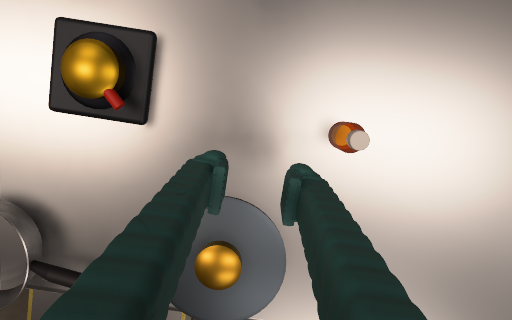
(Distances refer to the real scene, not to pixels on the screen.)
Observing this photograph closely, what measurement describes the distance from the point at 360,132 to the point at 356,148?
19 mm

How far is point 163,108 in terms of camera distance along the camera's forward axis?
518 millimetres

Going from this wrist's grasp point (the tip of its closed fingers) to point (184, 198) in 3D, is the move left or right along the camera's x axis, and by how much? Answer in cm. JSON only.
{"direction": "left", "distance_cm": 3.5}

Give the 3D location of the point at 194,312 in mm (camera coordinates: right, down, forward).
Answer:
(-94, 232, 549)

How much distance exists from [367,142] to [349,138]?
0.021 metres

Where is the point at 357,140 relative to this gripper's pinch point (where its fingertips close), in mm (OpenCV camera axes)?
(120, -45, 122)

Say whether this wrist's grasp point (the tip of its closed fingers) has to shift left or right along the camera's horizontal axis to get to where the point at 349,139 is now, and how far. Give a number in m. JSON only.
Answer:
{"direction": "right", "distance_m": 0.111}

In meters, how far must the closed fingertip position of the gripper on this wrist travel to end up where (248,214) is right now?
0.233

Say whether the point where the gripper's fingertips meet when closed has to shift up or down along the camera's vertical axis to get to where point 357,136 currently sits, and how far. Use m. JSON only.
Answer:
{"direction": "up", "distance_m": 0.050}

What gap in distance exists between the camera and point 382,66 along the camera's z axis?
50.6 centimetres

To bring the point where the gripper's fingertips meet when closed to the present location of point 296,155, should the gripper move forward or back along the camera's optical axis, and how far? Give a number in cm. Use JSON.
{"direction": "forward", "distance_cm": 22.2}

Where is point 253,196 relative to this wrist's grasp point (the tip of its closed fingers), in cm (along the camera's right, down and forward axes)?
(-0.3, 3.2, 23.1)

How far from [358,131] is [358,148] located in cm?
2.0

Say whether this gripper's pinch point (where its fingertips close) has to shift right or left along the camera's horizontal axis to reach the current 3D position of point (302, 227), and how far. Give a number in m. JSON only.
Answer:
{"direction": "right", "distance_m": 0.032}

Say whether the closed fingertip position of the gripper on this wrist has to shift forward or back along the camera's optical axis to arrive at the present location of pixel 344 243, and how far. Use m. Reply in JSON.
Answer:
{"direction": "back", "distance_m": 0.146}

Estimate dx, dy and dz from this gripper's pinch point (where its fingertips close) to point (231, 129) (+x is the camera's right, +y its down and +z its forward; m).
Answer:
(-0.034, -0.066, 0.218)

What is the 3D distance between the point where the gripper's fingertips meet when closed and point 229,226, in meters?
0.243

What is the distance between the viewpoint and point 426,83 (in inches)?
20.01

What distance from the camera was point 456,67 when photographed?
50.5cm

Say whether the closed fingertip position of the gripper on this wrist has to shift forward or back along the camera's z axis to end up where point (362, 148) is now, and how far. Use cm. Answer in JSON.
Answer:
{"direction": "forward", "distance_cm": 12.3}
